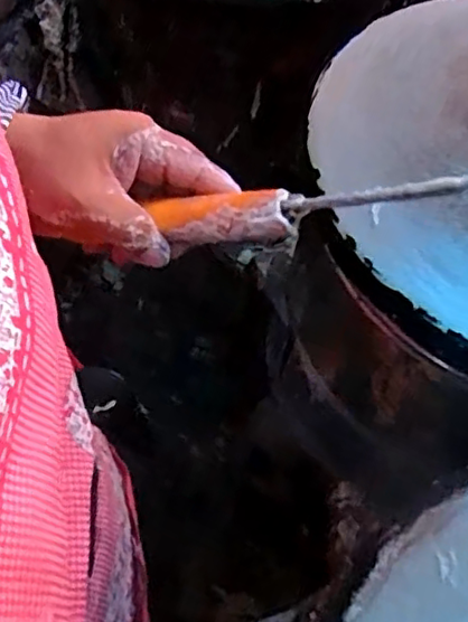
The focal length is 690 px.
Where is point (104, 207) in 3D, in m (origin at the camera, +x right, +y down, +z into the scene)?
(-0.062, -0.050, 0.321)

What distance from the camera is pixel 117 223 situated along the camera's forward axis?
32.3 cm

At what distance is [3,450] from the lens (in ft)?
0.658

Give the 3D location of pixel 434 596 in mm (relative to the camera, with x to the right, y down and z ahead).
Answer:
(102, 146, 394)

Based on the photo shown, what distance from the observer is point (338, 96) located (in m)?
0.575

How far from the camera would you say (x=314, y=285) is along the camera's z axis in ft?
2.502

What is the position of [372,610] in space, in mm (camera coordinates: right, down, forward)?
(69, 152, 389)

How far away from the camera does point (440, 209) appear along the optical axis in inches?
20.47

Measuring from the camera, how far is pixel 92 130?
12.70 inches

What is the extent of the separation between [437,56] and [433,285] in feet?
0.715

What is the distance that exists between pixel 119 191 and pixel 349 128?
0.967 feet

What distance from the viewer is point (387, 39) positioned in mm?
599

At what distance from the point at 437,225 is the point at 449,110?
0.105 metres

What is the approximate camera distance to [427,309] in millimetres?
481

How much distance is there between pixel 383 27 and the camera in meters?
0.615
